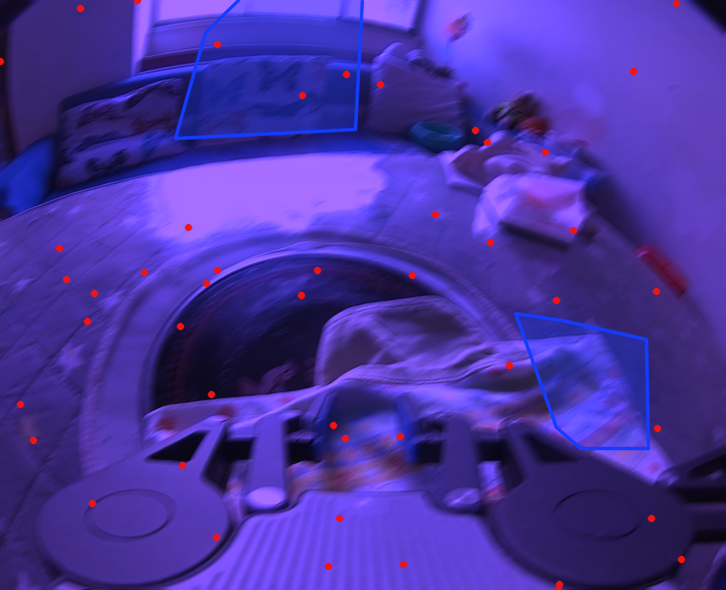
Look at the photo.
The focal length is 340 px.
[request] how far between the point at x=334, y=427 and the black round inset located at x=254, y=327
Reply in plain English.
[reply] About 0.096 m.
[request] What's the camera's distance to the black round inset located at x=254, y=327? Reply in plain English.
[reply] 0.216 m or so.
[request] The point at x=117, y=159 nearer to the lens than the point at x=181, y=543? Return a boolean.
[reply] false
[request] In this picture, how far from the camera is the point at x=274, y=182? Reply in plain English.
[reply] It's about 0.360 m away.
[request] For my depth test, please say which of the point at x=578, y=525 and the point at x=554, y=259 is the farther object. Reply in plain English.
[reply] The point at x=554, y=259 is more distant.
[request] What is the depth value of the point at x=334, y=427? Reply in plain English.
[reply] 0.155 m.
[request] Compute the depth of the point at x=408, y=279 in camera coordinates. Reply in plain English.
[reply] It's 0.278 m away.
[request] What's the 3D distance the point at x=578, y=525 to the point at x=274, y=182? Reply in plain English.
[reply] That's roughly 0.399 m.
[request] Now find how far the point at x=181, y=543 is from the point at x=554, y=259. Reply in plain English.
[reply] Best guess: 0.417 m.
